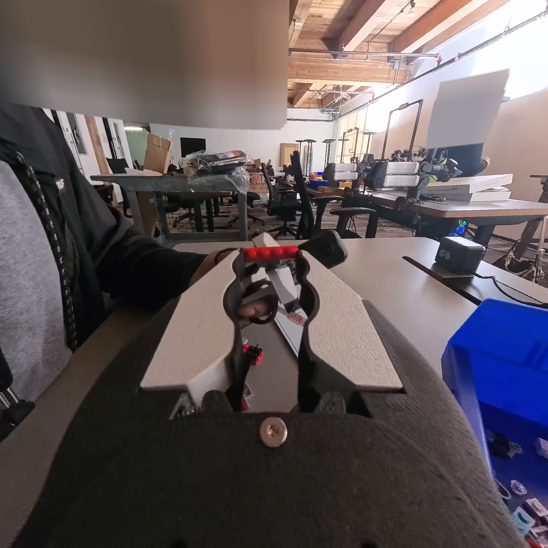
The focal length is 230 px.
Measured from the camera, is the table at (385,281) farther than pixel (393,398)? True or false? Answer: True
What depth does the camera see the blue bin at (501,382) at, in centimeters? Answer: About 20.8 centimeters
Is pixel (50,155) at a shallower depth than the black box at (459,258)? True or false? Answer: True
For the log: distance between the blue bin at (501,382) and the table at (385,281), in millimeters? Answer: About 250 millimeters
